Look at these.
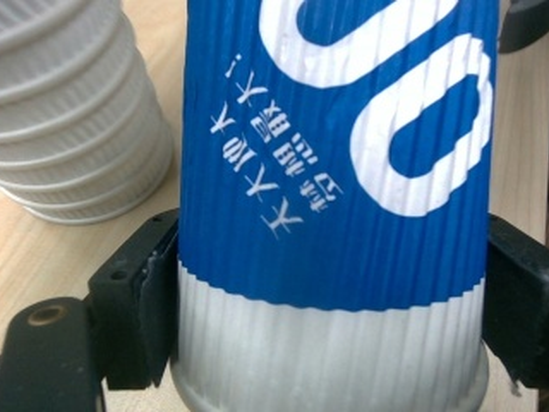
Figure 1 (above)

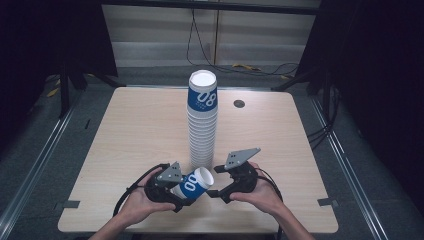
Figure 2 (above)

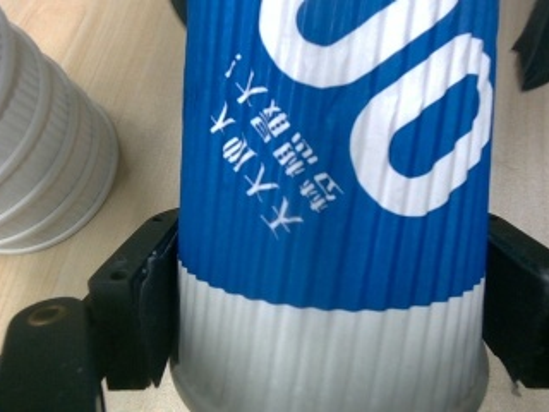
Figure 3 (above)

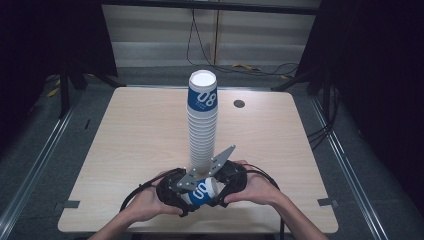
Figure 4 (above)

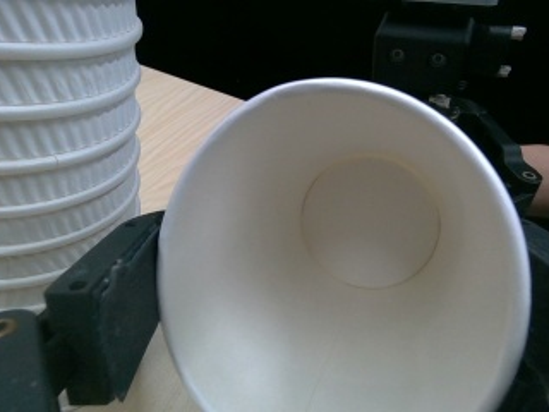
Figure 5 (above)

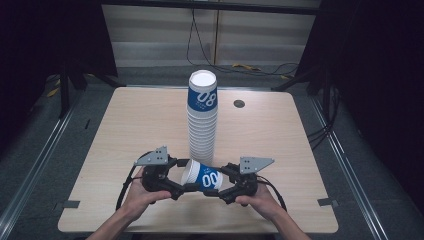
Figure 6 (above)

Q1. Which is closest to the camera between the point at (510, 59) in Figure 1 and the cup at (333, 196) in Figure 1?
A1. cup at (333, 196) in Figure 1

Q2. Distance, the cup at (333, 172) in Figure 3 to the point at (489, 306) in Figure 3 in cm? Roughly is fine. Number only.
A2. 5

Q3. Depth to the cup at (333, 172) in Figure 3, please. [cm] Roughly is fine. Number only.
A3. 5

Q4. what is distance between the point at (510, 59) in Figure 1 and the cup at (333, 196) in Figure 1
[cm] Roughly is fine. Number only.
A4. 25

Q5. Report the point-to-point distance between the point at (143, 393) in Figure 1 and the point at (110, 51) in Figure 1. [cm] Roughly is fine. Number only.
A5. 12

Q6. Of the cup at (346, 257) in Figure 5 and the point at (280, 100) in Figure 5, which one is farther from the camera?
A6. cup at (346, 257) in Figure 5

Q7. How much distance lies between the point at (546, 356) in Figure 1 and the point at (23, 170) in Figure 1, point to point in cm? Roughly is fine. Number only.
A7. 16

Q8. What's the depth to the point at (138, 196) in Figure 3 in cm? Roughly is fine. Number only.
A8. 16

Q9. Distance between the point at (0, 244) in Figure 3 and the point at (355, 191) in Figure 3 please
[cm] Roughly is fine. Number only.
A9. 15

